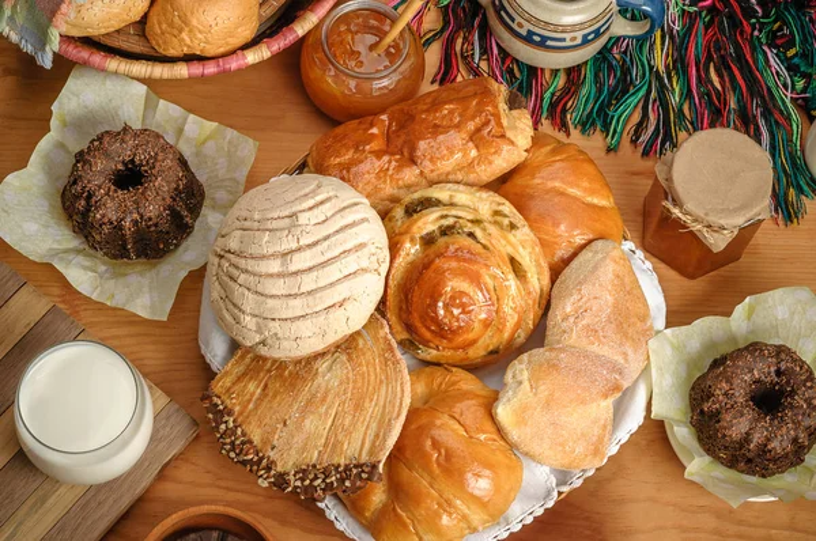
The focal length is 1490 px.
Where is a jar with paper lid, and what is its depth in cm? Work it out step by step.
Location: (707, 201)
Endpoints: (669, 265), (747, 136)
Apparent size = sqrt((747 - 669)^2 + (265 - 136)^2) = 151 px
True size: about 9.4 cm
Distance = focal length * true size / apparent size = 1490 * 9.4 / 151 = 92.8 cm
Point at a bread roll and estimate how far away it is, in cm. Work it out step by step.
Location: (578, 363)
Endpoints: (540, 461), (622, 252)
Apparent size = sqrt((622 - 540)^2 + (461 - 252)^2) = 225 px
True size: about 13.4 cm
Distance = focal length * true size / apparent size = 1490 * 13.4 / 225 = 88.7 cm
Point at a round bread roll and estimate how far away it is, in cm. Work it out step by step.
Location: (298, 267)
Endpoints: (237, 340), (358, 193)
Apparent size = sqrt((358 - 237)^2 + (340 - 193)^2) = 190 px
True size: about 11.1 cm
Distance = focal length * true size / apparent size = 1490 * 11.1 / 190 = 87.0 cm
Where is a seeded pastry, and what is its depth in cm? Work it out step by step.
Location: (314, 412)
Endpoints: (216, 434), (410, 390)
Apparent size = sqrt((410 - 216)^2 + (434 - 390)^2) = 199 px
True size: about 11.7 cm
Distance = focal length * true size / apparent size = 1490 * 11.7 / 199 = 87.6 cm
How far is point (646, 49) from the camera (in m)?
1.036
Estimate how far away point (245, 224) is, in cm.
88.1
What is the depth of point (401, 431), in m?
0.884
